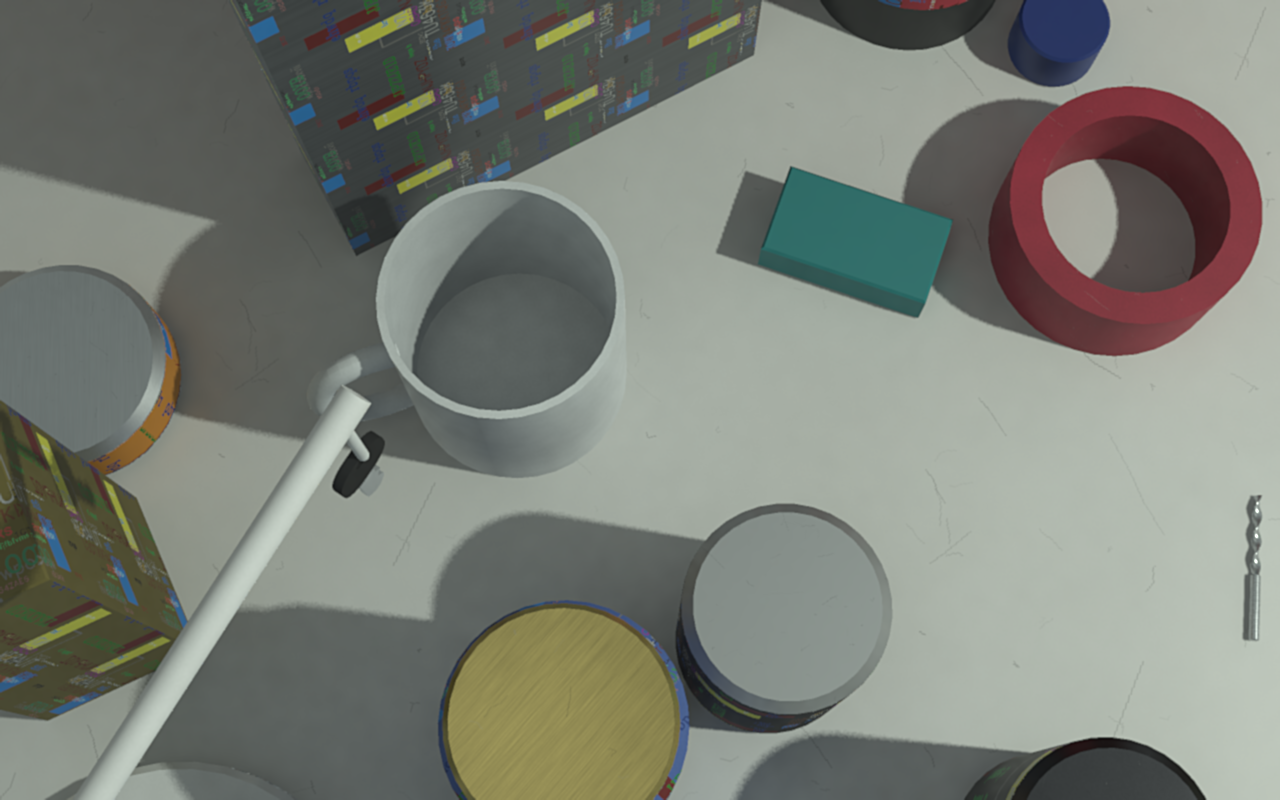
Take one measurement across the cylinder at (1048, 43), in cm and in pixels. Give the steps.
True size ≈ 4.0 cm
Opposite edges: (1008, 43), (1104, 43)
Size in the image = 1104 - 1008 = 96 px
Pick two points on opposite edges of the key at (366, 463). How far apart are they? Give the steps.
True size ≈ 2.0 cm
Opposite edges: (345, 497), (383, 439)
Size in the image = √((383 - 345)² + (497 - 439)²) = 69 px
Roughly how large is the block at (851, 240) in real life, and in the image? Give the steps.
True size ≈ 7.1 cm
Opposite edges: (773, 214), (936, 269)
Size in the image = √((936 - 773)² + (269 - 214)²) = 172 px
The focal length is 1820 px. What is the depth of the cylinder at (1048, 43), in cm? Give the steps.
Depth = focal length × true size / size in the image = 1820 × 4.0 / 96 = 75.8 cm
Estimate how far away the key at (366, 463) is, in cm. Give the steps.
Depth = focal length × true size / size in the image = 1820 × 2.0 / 69 = 52.8 cm
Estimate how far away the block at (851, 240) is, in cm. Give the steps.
Depth = focal length × true size / size in the image = 1820 × 7.1 / 172 = 75.1 cm
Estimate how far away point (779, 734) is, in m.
0.731
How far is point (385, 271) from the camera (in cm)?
66.8
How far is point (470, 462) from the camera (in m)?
0.746
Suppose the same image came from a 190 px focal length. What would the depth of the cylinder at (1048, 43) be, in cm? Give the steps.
Depth = focal length × true size / size in the image = 190 × 4.0 / 96 = 7.9 cm
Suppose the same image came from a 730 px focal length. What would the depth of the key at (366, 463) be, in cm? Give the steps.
Depth = focal length × true size / size in the image = 730 × 2.0 / 69 = 21.2 cm
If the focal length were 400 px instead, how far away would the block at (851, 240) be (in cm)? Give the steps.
Depth = focal length × true size / size in the image = 400 × 7.1 / 172 = 16.5 cm
